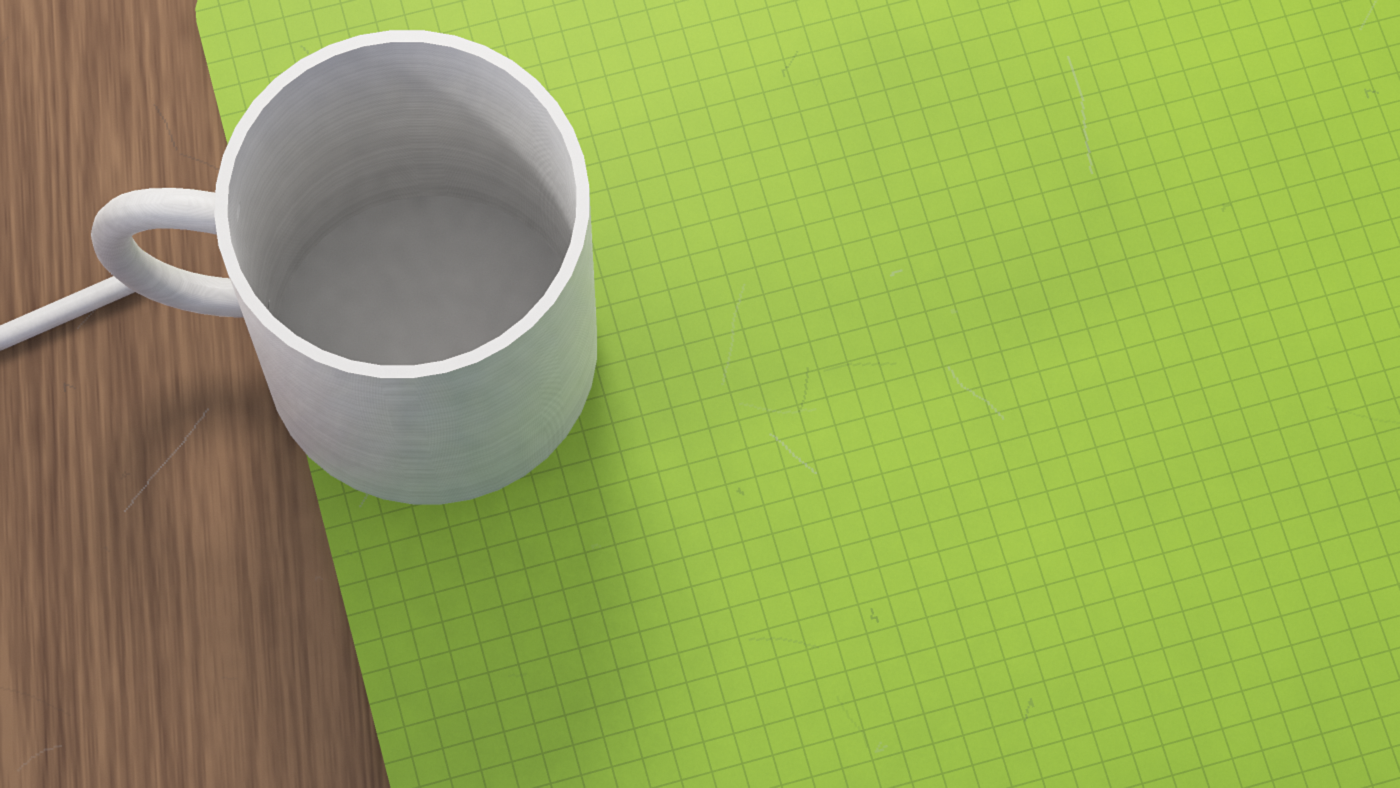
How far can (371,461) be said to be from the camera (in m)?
0.821

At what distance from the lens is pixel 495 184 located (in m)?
0.858

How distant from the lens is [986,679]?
839 millimetres

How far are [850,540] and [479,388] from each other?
0.126m

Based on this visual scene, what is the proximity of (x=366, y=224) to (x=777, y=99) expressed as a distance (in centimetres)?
11.7

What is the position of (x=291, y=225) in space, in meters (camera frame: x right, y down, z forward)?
(-0.106, -0.044, 0.844)

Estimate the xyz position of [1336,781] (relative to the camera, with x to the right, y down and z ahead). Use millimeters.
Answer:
(162, 99, 832)

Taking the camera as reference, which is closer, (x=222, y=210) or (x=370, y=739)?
(x=222, y=210)

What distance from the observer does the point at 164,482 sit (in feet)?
2.806

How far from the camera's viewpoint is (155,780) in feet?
2.724

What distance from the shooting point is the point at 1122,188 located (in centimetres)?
88.3

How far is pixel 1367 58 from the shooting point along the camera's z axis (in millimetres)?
896

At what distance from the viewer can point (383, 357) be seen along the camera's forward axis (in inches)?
33.88

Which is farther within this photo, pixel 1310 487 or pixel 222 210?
pixel 1310 487

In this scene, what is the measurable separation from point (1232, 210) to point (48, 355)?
1.048 feet

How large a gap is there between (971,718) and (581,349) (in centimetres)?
13.8
